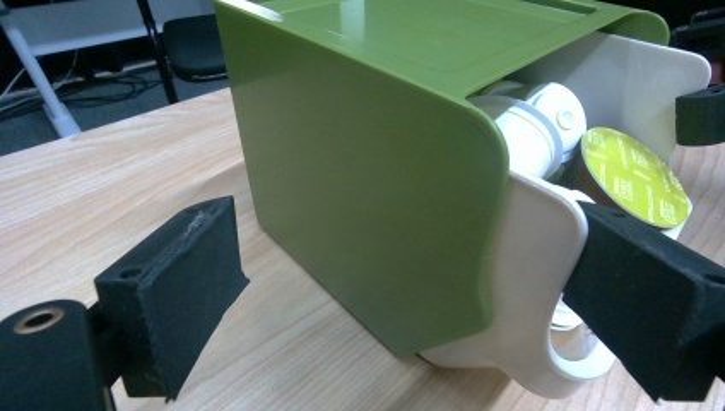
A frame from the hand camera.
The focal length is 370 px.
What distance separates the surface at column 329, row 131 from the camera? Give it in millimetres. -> 129 millimetres
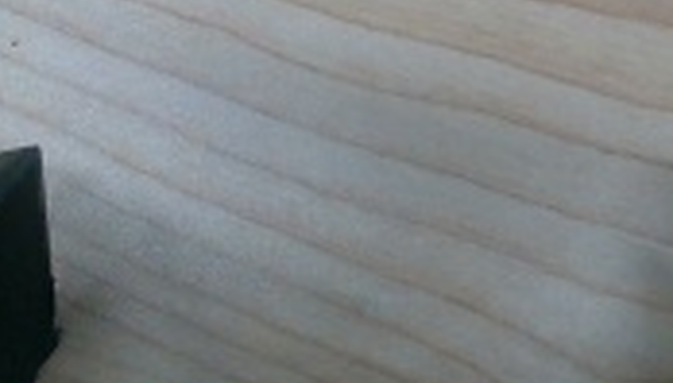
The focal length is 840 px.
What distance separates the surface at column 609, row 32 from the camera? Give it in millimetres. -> 121 millimetres
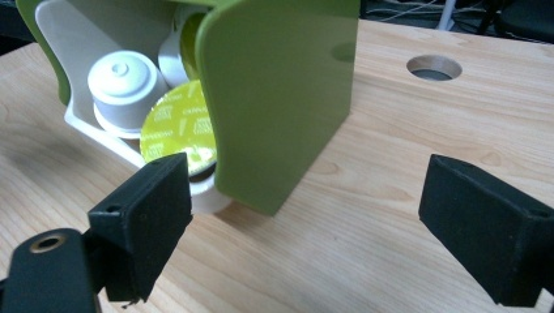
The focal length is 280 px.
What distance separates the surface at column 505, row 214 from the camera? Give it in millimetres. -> 64 millimetres
